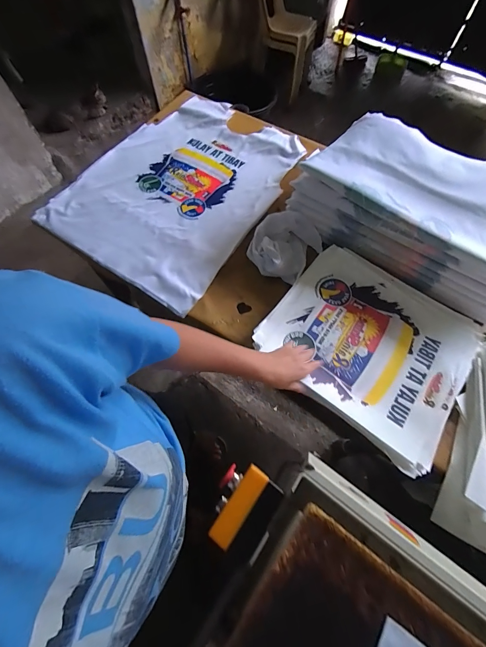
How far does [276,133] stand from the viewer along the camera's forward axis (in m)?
0.972

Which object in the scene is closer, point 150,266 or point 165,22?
point 150,266

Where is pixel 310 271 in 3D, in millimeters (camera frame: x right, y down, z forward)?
(165, -131, 750)

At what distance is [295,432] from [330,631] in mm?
940

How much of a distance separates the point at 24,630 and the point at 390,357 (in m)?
0.672

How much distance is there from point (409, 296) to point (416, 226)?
0.528ft

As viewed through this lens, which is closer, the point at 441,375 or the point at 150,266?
the point at 441,375

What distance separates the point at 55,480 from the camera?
0.579 feet

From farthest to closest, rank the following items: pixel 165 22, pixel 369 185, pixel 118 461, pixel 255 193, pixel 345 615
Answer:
pixel 165 22 → pixel 255 193 → pixel 369 185 → pixel 345 615 → pixel 118 461

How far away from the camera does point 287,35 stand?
1.989m

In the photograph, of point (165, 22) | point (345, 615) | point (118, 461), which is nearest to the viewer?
point (118, 461)

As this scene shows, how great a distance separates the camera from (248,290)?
0.776m

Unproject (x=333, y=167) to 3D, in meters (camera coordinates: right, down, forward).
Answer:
(0.225, -0.391, 0.746)

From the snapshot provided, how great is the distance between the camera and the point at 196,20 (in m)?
1.913

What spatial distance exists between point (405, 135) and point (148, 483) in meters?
0.935

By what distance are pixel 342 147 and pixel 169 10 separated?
181.4 cm

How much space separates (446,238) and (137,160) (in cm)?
88.5

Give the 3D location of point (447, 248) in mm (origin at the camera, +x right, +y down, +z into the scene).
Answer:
(441, -165, 663)

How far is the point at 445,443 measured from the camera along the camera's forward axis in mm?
645

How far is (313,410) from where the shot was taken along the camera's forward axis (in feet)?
4.630

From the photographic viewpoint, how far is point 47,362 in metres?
0.160

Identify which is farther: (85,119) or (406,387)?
(85,119)

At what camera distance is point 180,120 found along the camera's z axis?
1.008 meters
